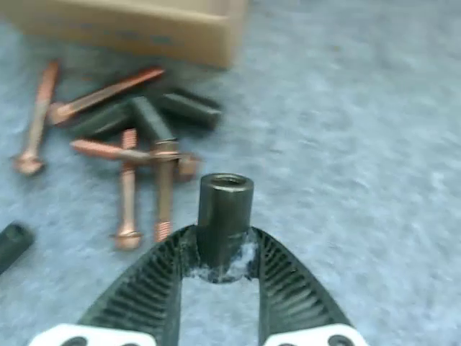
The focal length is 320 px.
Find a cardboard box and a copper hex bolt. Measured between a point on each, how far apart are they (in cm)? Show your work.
Cardboard box: at (199, 32), depth: about 16.6 cm
Copper hex bolt: at (61, 113), depth: about 20.1 cm
Difference in the image plane: about 9.5 cm
Depth difference = 20.1 - 16.6 = 3.5 cm
Distance = sqrt(difference in the image plane^2 + depth difference^2) = sqrt(9.5^2 + 3.5^2) = 10.1 cm
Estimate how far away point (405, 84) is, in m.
0.20
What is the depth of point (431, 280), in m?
0.19
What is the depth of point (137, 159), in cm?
19.5
